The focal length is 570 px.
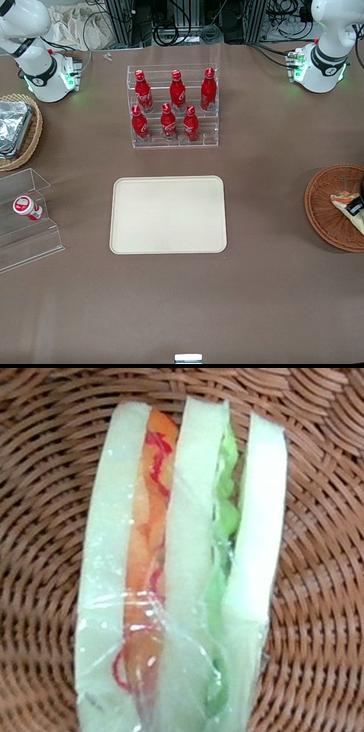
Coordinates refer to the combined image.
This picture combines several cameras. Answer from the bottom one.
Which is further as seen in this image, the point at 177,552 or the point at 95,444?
the point at 95,444

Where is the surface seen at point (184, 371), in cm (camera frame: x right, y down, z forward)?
(0.2, -6.8, 22.0)

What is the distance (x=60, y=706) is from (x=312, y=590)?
11.7cm

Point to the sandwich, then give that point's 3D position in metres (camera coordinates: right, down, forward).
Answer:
[179,594], at (0.000, 0.010, 0.135)

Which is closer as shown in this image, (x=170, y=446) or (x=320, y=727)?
(x=170, y=446)

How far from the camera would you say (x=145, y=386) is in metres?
0.219

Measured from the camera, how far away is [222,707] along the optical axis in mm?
125

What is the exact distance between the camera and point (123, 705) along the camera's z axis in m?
0.123

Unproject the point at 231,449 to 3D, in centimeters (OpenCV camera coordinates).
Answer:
(1.4, -2.8, 15.9)

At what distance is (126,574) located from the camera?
5.40 inches

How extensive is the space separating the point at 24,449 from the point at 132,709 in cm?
13.9

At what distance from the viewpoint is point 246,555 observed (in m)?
0.143

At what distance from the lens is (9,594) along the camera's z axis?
0.241 metres

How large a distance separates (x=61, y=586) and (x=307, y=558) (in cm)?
10.0

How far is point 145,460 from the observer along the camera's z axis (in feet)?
0.503

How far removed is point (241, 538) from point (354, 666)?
4.42 inches

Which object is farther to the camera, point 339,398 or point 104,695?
point 339,398

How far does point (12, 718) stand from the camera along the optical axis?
0.252m
